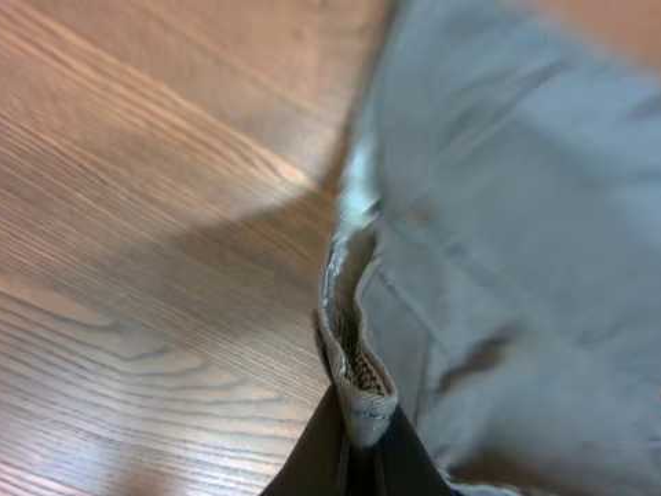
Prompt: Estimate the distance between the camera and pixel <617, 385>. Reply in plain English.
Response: Pixel <617, 385> sits about 0.403m away.

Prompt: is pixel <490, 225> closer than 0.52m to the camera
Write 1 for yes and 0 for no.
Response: 1

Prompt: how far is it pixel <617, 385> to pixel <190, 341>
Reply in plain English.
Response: Close to 0.386m.

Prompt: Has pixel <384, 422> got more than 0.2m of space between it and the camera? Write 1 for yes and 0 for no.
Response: 0

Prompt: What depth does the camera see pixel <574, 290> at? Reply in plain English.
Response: Roughly 0.387m.

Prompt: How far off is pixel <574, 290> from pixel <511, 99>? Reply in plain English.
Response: My estimate is 0.178m.

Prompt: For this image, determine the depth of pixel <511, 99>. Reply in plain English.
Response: 0.360m.

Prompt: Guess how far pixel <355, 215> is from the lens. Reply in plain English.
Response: It's about 0.348m away.

